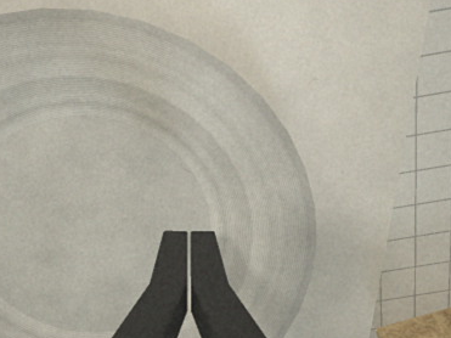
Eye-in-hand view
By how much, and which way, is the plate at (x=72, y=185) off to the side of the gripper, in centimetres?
About 5 cm to the left.

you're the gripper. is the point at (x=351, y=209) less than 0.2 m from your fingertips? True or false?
True.

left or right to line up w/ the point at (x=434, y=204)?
Easy: right.

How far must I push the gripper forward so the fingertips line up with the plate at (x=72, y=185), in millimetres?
27 mm or so.

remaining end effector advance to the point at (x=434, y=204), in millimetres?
That'd be 40 mm.

